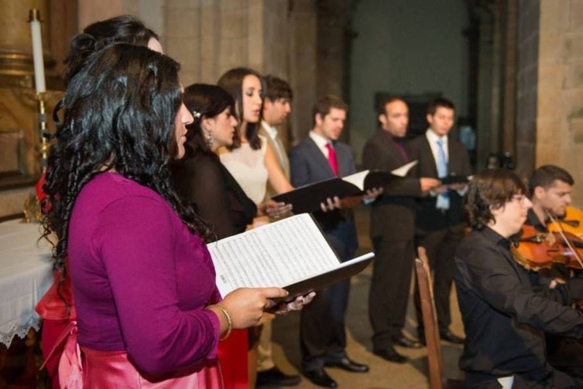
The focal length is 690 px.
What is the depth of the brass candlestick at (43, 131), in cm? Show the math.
Endpoints: (39, 91), (44, 171)
Real size ≈ 36.2 cm
Size in the image = √((44 - 39)² + (171 - 91)²) = 80 px
Depth = focal length × real size / size in the image = 690 × 36.2 / 80 = 312.2 cm
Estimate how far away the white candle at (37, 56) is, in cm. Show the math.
Endpoints: (34, 8), (41, 93)
Real size ≈ 37.3 cm
Size in the image = √((41 - 34)² + (93 - 8)²) = 85 px
Depth = focal length × real size / size in the image = 690 × 37.3 / 85 = 302.8 cm
